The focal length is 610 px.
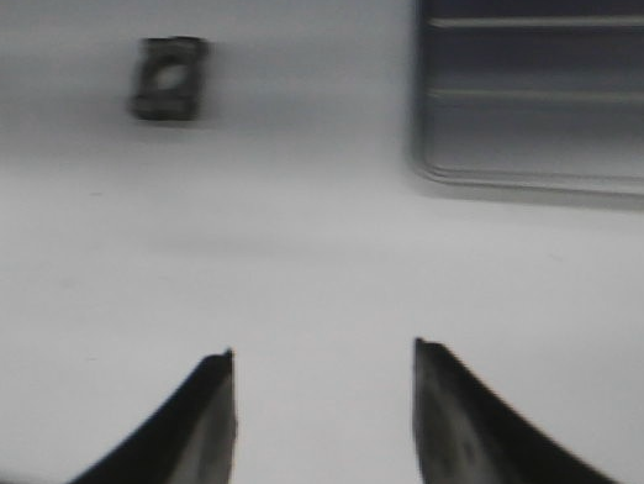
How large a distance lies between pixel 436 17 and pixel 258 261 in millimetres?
173

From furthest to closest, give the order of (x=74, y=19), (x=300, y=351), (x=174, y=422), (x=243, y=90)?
(x=74, y=19)
(x=243, y=90)
(x=300, y=351)
(x=174, y=422)

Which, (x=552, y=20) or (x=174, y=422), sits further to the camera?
(x=552, y=20)

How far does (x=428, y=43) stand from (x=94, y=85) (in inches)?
8.36

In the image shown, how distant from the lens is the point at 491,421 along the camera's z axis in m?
0.085

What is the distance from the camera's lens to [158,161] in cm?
36.2

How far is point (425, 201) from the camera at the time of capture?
320 millimetres

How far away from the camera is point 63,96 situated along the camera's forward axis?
39.2 cm

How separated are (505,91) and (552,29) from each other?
1.77 inches

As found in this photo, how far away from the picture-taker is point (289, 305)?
318 mm

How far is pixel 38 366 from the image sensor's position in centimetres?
33.6

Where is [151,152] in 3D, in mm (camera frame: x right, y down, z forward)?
(-103, -54, 365)

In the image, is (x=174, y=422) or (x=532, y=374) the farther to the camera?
(x=532, y=374)

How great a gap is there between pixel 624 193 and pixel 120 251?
26.9 centimetres

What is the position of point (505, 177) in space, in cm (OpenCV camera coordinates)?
(9.4, -3.3, 31.2)

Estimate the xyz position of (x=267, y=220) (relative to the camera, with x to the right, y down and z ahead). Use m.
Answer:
(-0.030, -0.012, 0.336)

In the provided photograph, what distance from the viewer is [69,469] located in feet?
1.033

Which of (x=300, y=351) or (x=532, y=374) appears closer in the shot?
(x=532, y=374)

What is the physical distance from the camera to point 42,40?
1.348ft

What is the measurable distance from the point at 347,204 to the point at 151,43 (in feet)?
0.541

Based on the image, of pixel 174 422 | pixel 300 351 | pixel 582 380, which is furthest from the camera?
pixel 300 351

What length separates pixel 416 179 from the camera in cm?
32.5

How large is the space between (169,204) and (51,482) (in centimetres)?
15.7
